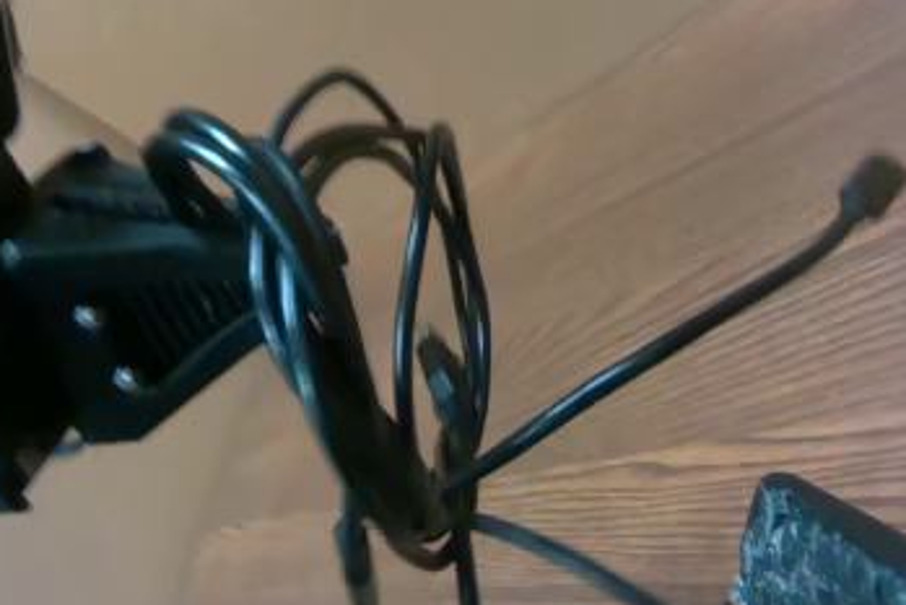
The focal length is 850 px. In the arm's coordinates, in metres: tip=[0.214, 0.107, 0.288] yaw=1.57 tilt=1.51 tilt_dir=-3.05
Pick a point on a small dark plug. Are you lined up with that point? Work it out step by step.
Small dark plug: at (873, 185)
Where the gripper would land, going straight down: below the picture
Offset right in the picture: about 0.054 m
Offset up in the picture: about 0.307 m
Picture right, in the arm's axes = (cos(yaw), sin(yaw)) = (cos(1.57), sin(1.57)) = (0.001, 1.000)
Picture up, in the arm's axes = (-sin(yaw), cos(yaw)) = (-1.000, 0.001)
Move = offset right * picture right + offset up * picture up = 0.054 * (0.001, 1.000) + 0.307 * (-1.000, 0.001) = (-0.307, 0.054) m
Goal = tip + move = (0.214, 0.107) + (-0.307, 0.054) = (-0.093, 0.161) m
Distance to move = sqrt((-0.307)^2 + 0.054^2) = 0.312 m
Lined up (within 0.02 m)? 0.312 >= 0.02, so no
